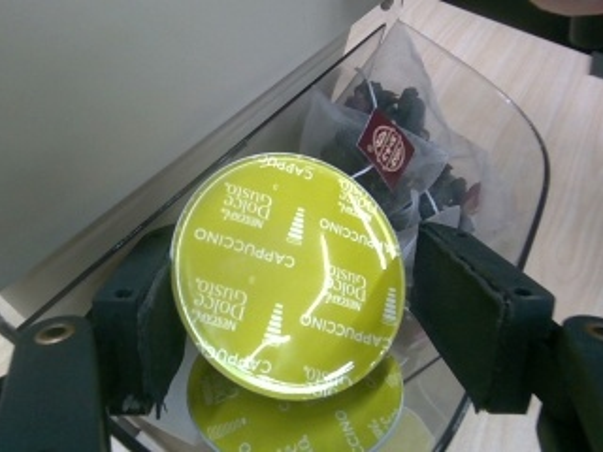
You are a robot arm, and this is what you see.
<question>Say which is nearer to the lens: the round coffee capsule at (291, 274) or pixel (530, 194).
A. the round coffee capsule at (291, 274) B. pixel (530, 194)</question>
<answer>A.</answer>
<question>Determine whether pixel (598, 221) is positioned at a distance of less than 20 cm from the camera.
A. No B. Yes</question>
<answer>A.</answer>
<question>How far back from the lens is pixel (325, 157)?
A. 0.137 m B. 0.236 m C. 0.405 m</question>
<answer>A.</answer>
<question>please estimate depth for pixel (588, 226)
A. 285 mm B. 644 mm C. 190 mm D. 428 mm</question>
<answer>A.</answer>
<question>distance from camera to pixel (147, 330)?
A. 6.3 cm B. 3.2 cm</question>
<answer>A.</answer>
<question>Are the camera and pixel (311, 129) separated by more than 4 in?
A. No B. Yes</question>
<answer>B.</answer>
